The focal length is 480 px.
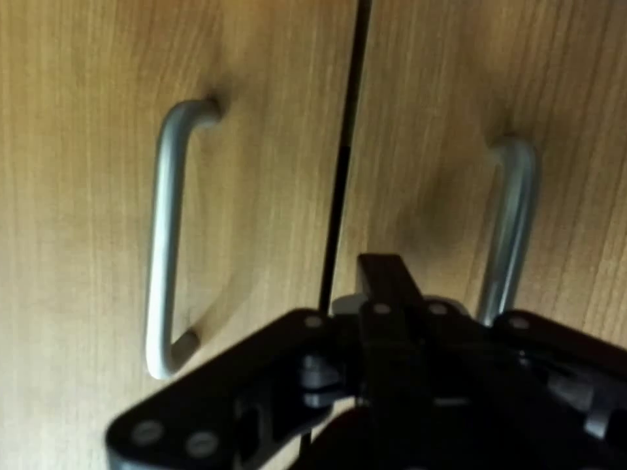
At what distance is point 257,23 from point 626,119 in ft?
0.434

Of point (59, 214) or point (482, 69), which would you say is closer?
point (482, 69)

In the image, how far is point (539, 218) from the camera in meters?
0.174

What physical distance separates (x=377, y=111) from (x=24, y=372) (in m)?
0.195

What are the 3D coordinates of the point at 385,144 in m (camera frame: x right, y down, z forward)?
(0.026, -0.033, 0.177)

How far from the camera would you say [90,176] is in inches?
7.60

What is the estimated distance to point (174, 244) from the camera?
159mm

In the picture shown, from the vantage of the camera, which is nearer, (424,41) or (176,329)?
(424,41)

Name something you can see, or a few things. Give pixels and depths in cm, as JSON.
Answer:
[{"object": "cabinet doors", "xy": [34, 216], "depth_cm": 20.0}]

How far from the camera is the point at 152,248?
0.522 feet

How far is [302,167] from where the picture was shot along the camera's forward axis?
0.182 meters

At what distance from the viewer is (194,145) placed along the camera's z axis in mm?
185

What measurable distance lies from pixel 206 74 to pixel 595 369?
0.508 feet

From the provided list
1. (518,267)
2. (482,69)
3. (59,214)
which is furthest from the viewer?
(59,214)

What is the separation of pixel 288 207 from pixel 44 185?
0.342 ft

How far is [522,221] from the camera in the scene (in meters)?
0.143

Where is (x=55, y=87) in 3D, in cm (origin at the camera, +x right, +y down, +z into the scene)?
(-10.4, -5.9, 18.9)

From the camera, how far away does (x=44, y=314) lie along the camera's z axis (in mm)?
209
